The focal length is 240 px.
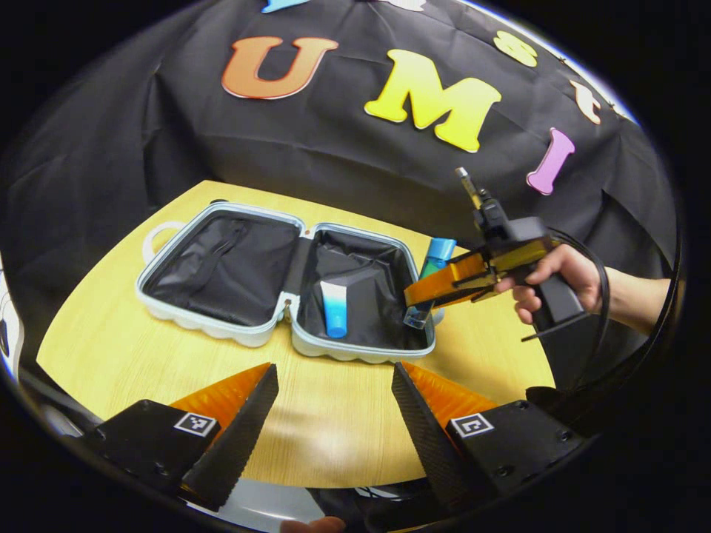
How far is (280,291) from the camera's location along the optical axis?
0.324m

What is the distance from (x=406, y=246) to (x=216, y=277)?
1.292 ft

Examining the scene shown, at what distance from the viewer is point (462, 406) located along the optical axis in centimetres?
8.4

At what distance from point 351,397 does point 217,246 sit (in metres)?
0.356

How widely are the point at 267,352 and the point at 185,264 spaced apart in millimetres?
204

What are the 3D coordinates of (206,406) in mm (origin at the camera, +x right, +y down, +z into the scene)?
(-67, 73, 73)

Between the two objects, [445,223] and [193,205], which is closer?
[193,205]

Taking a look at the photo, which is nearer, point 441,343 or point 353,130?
point 441,343

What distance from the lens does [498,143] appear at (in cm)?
51.8

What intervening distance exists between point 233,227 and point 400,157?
47.4 cm

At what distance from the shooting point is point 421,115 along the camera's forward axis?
485 millimetres

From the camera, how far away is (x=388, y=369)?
1.116 ft

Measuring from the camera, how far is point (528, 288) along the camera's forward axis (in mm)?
218

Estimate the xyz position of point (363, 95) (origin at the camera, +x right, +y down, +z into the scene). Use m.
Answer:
(0.029, -0.499, 0.449)

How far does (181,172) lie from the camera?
54.6 cm

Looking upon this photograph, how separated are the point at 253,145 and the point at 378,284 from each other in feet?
1.771

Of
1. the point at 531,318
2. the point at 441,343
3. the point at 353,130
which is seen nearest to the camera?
the point at 531,318

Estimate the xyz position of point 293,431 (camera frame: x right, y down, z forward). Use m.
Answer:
(-0.072, 0.229, 0.213)

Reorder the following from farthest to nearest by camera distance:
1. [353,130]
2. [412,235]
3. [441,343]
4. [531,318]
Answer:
[412,235] → [353,130] → [441,343] → [531,318]

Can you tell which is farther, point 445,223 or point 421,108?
point 445,223

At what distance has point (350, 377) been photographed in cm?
30.6

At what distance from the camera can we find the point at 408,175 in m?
0.616

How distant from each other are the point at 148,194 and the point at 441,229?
1.017 meters
